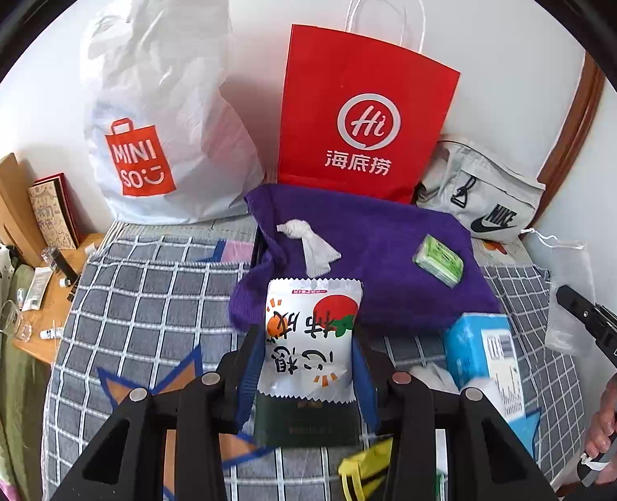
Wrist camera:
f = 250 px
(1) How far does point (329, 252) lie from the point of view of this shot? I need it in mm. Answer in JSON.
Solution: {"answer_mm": 321}
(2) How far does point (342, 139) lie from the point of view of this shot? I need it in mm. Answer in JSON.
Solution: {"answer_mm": 315}
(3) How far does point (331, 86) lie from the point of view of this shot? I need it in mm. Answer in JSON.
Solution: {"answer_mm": 258}
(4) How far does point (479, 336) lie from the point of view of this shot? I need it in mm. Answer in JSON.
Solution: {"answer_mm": 218}
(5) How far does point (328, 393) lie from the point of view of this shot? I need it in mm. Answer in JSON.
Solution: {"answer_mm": 105}
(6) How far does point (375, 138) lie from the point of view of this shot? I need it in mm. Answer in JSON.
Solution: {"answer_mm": 311}
